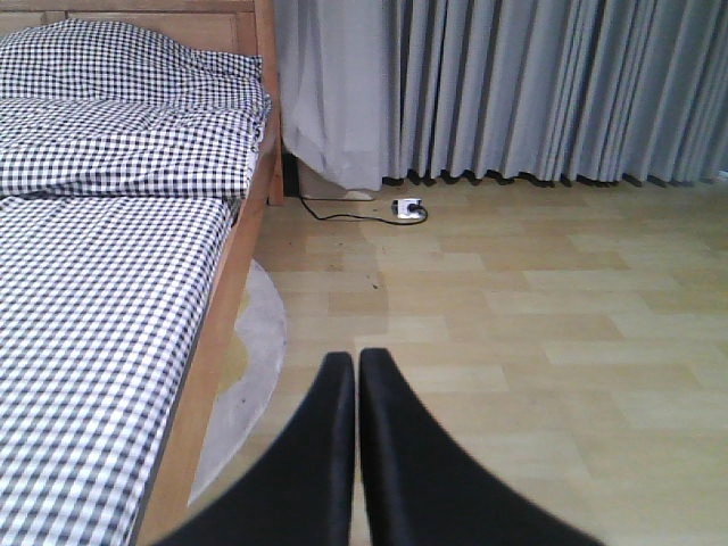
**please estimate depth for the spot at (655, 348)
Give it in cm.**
156.5 cm

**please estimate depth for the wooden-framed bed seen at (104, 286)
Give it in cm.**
92.0 cm

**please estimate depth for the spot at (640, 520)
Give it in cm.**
111.3 cm

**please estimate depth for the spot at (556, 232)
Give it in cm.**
214.3 cm

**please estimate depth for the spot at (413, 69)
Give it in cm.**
225.1 cm

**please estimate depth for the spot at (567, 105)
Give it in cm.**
233.3 cm

